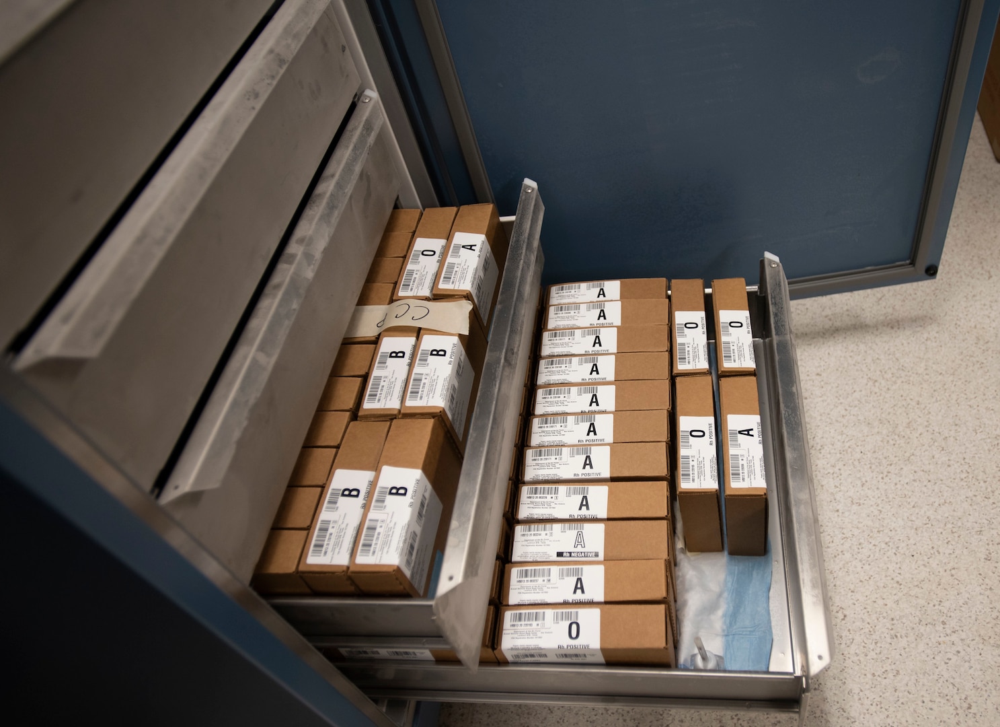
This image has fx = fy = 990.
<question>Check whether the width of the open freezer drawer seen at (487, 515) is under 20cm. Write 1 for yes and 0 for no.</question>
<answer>0</answer>
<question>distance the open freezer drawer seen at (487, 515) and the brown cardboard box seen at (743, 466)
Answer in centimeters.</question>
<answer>26.1cm</answer>
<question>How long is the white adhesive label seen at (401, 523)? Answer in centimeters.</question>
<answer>9.8cm</answer>
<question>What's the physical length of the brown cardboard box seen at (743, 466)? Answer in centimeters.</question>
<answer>17.7cm</answer>
